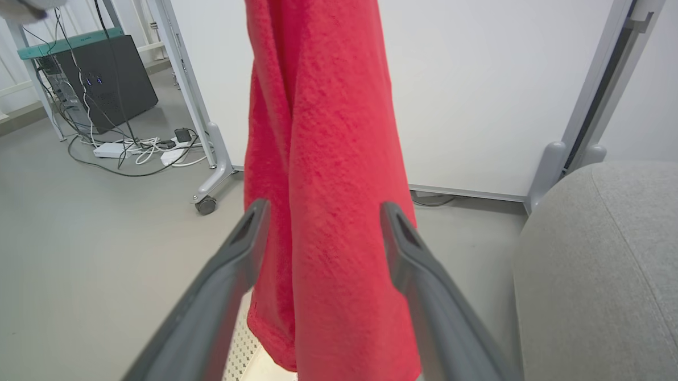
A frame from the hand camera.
The photo places the red clothing at x=329, y=133 at a depth of 12.2 cm.
From the lens, the spot at pixel x=342, y=59 is about 11.7 cm away.
Between the dark box at x=116, y=77 and the spot at pixel x=311, y=170, the nearer to the camera turns out to be the spot at pixel x=311, y=170.
Along the camera's viewing axis, the spot at pixel x=538, y=73 is 57.1 cm out.
Comparing how far the spot at pixel x=114, y=115 and the spot at pixel x=409, y=268 are from the camera, the farther is the spot at pixel x=114, y=115.
The distance from the camera to the spot at pixel x=471, y=78 is 61.1 cm.
